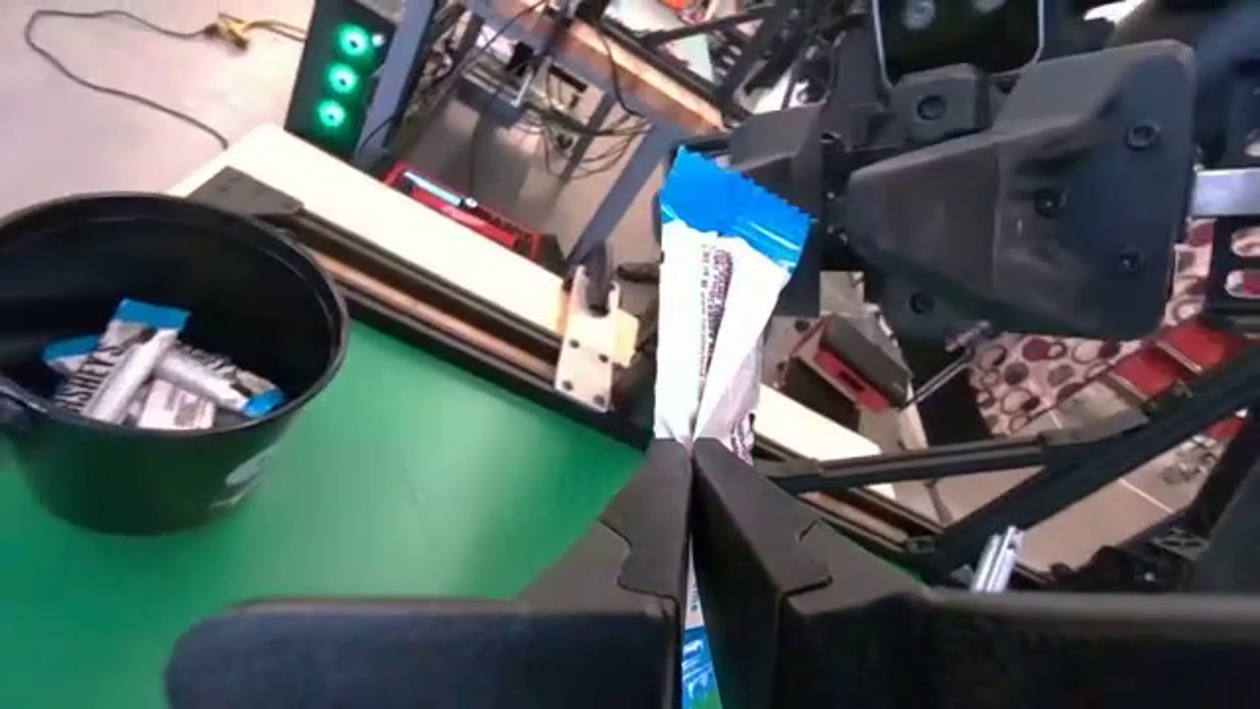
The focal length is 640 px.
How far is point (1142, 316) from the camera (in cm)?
13.6
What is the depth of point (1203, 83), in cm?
14.1
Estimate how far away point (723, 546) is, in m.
0.079
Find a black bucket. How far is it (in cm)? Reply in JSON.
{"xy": [99, 249], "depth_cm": 31.1}
